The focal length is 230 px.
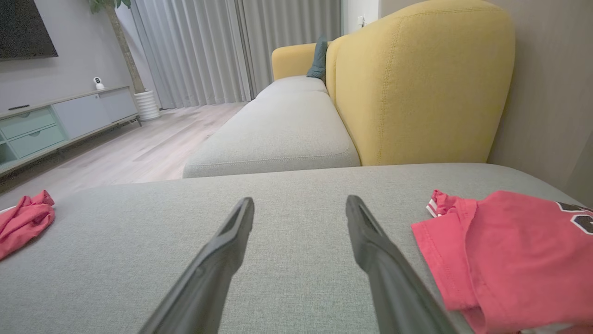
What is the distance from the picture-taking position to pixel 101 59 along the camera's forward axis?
2.668 meters

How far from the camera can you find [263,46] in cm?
340.6

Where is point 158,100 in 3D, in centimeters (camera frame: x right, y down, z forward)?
(-235.7, -145.0, 384.4)

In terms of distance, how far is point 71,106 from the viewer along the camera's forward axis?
79.19 inches

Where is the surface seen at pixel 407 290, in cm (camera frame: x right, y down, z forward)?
(3.2, 3.0, 6.4)

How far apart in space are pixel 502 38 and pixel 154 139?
2639 mm

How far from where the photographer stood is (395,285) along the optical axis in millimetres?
67

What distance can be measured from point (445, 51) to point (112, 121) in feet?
10.282

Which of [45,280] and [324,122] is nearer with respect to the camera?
[45,280]

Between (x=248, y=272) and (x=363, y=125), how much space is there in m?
0.549

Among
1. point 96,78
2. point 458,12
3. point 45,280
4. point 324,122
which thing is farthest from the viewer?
point 96,78

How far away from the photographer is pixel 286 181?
456 millimetres

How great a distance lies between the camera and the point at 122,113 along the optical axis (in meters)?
2.620

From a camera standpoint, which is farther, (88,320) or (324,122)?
(324,122)

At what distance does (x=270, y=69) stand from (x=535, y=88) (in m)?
3.630

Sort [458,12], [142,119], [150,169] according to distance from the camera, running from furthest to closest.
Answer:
1. [142,119]
2. [150,169]
3. [458,12]

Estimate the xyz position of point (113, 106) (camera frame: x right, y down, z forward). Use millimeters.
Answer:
(-2057, -885, 2494)

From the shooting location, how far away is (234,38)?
3.341 metres

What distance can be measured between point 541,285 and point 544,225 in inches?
3.27

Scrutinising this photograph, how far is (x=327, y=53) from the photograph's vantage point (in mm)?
2082

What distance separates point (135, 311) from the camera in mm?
242

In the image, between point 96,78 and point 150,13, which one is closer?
point 96,78

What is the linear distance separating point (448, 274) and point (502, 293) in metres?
0.044
